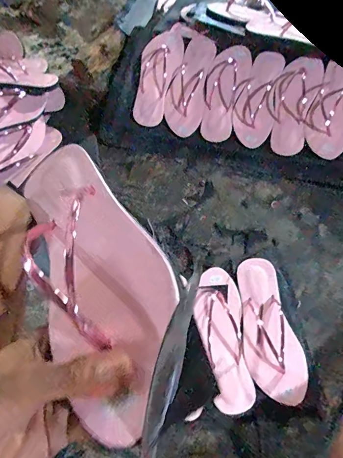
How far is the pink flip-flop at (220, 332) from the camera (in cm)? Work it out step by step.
Endpoints: (211, 267), (235, 414)
Real size ~ 26.3 cm
Apparent size = sqrt((235 - 211)**2 + (414 - 267)**2) = 149 px
Focal length ~ 350 px
Distance from the camera = focal length * real size / apparent size = 350 * 26.3 / 149 = 61.8 cm
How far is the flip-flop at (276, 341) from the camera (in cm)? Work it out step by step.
Endpoints: (244, 260), (295, 406)
Real size ~ 27.5 cm
Apparent size = sqrt((295 - 244)**2 + (406 - 260)**2) = 155 px
Distance from the camera = focal length * real size / apparent size = 350 * 27.5 / 155 = 62.1 cm
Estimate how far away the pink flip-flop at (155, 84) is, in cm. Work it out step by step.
Endpoints: (171, 30), (139, 124)
Real size ~ 23.6 cm
Apparent size = sqrt((171 - 139)**2 + (124 - 30)**2) = 99 px
Distance from the camera = focal length * real size / apparent size = 350 * 23.6 / 99 = 83.4 cm
